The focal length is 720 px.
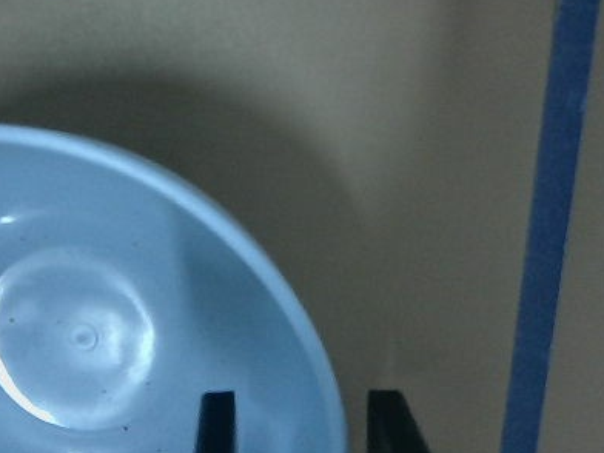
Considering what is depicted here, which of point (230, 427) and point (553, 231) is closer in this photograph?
point (230, 427)

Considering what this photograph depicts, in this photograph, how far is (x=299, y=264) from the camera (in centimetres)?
18.5

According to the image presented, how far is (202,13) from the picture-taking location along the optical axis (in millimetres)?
164

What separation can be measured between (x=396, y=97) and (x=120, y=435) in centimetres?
11.3

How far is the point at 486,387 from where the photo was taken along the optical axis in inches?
7.76

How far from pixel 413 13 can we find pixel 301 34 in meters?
0.026

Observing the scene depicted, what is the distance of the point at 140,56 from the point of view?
0.550 ft

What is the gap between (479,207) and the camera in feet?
0.590

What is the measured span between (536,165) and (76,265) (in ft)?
0.381

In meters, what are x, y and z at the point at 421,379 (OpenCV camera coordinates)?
(0.031, 0.040, 0.197)

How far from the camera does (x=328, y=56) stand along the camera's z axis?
0.168m

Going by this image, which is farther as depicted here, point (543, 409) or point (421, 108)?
point (543, 409)

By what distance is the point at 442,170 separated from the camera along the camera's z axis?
0.579 ft

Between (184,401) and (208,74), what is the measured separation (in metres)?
0.084

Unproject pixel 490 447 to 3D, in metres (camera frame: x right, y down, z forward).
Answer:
(0.051, 0.060, 0.204)

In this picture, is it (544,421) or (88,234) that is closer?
(88,234)

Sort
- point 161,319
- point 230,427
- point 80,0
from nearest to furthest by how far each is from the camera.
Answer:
point 230,427
point 80,0
point 161,319

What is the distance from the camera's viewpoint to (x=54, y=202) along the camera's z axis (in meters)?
0.169

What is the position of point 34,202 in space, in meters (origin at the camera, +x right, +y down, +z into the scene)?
(-0.064, -0.006, 0.169)

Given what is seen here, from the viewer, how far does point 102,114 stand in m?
0.173

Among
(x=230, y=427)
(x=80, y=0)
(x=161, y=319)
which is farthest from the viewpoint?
(x=161, y=319)

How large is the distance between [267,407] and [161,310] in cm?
3.7
